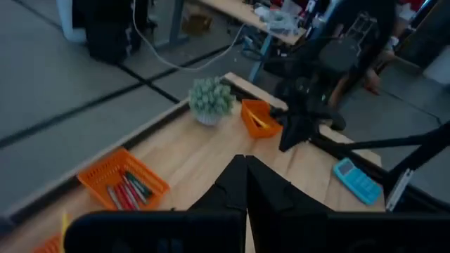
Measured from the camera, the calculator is 30 in away.
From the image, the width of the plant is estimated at 6 in.
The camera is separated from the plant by 27 in.
